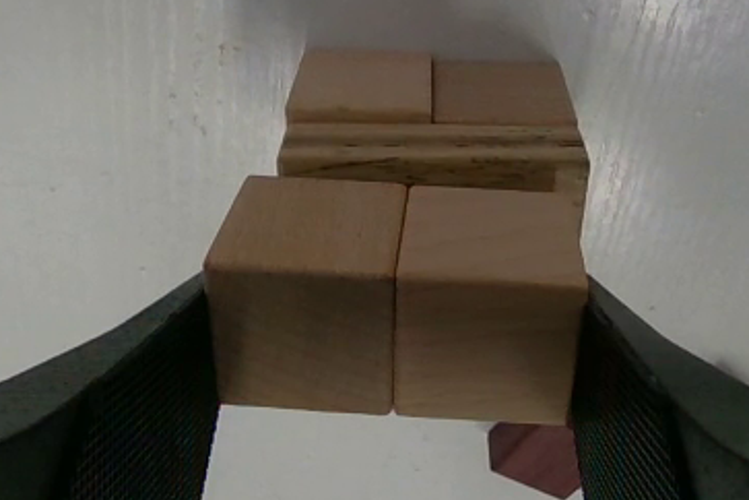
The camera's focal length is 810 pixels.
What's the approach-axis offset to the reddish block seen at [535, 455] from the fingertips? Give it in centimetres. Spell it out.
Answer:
One centimetre
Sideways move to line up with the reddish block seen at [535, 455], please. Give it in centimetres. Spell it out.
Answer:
Right four centimetres
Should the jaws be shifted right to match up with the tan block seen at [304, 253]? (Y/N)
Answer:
N
